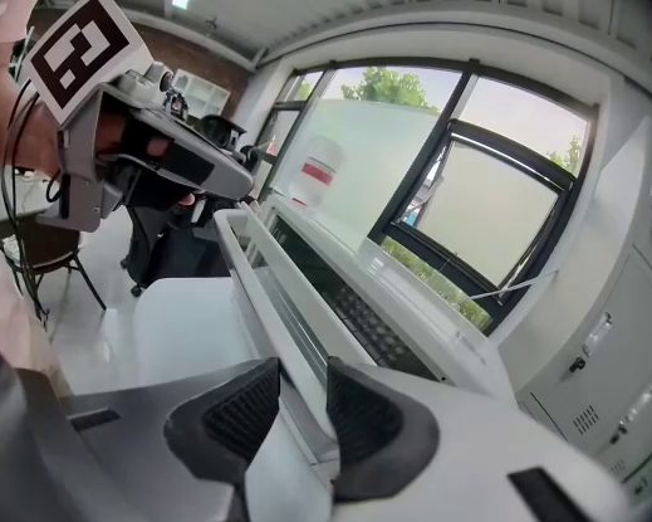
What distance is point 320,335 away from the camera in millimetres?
131

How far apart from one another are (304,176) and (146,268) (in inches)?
37.12

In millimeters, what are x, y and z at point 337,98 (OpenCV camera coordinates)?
(160, -1735, 1689)

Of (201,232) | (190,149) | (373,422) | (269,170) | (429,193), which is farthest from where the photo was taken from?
(269,170)

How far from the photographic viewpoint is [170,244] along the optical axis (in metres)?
0.85

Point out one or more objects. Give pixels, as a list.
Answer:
- white door handle (279, 323)
- door glass (359, 313)

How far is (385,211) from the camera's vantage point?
124.5cm

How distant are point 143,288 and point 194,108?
3208 millimetres

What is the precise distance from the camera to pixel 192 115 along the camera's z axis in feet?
7.38

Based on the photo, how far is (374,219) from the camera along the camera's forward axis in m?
1.38

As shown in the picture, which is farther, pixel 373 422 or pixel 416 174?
pixel 416 174

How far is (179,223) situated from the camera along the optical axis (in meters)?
0.99

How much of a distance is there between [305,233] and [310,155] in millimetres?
984

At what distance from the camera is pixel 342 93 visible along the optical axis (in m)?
1.67

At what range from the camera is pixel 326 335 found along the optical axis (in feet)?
0.43

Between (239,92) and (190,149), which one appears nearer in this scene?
(190,149)

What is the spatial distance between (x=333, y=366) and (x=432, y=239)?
1214 millimetres

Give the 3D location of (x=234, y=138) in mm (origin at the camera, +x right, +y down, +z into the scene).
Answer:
(-503, -698, 892)
